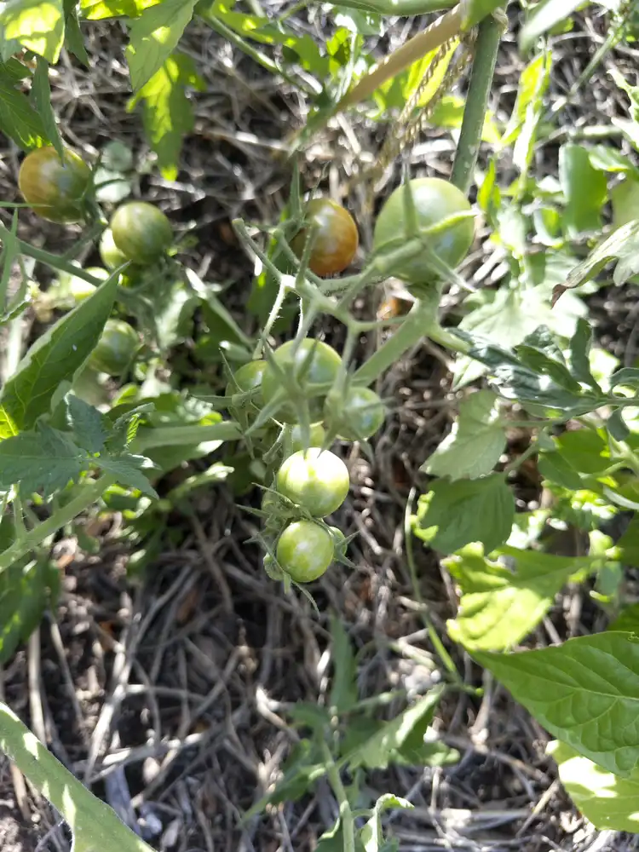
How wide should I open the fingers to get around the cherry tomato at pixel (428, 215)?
Looks like 2.9 centimeters.
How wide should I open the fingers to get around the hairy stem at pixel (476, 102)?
Looks like 0.7 centimeters.
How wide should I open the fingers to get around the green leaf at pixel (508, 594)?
Looks like 4.6 centimeters.
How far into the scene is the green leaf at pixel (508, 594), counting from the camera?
42.4 centimeters, roughly.
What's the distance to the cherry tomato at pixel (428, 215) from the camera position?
That's 26.1 centimeters.
